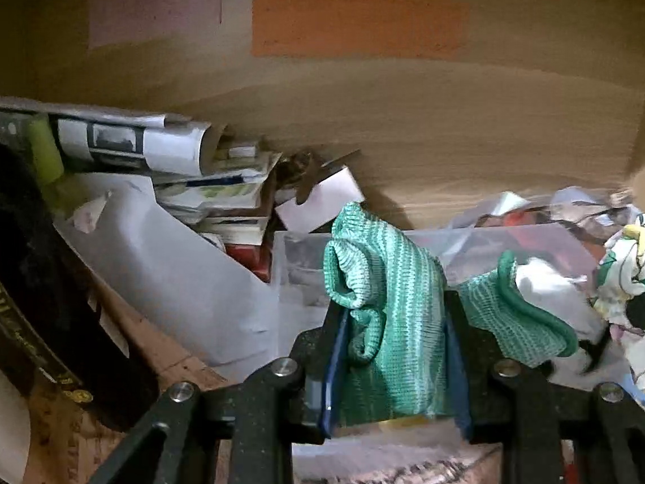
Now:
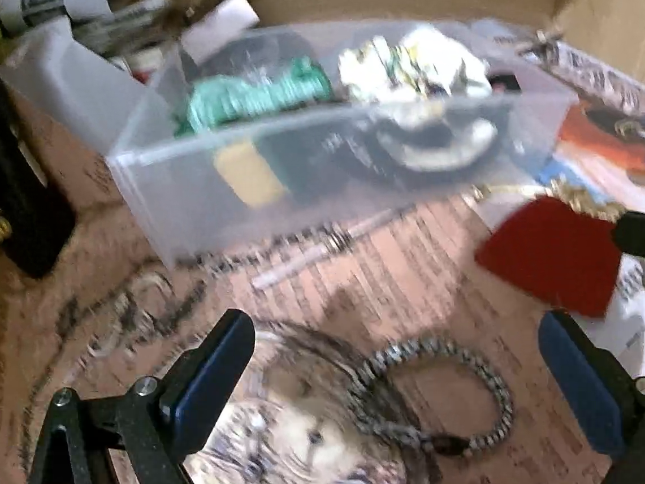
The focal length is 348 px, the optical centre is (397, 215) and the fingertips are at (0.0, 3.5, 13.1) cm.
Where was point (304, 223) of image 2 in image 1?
[427, 458]
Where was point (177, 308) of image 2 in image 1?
out of view
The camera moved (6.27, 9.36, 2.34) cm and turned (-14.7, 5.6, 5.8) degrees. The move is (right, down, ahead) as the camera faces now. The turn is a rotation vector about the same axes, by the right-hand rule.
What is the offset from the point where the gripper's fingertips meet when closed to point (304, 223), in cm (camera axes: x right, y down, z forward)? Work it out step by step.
In image 1: (427, 458)
Lens distortion: too large to triangulate
Estimated depth ≈ 18.6 cm
Right of the camera = (x − centre x) × depth ÷ focal length = (304 − 397) × 18.6 ÷ 348 = -5.0 cm
Down from the camera = (y − centre y) × depth ÷ focal length = (223 − 215) × 18.6 ÷ 348 = 0.4 cm
From the fingertips = (right, down, depth) − fingertips = (-5.0, 0.4, 18.6) − (0.0, 3.5, 13.1) = (-5.0, -3.1, 5.5) cm
Between the fingers? no
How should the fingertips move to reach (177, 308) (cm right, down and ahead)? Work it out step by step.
In image 1: out of view, so can't triangulate
Estimated depth ≈ 15.0 cm
Right of the camera ≈ -11.4 cm
Down from the camera ≈ 4.9 cm
From the fingertips = (right, down, depth) − fingertips = (-11.4, 4.9, 15.0) − (0.0, 3.5, 13.1) = (-11.4, 1.4, 1.9) cm
Between the fingers? no
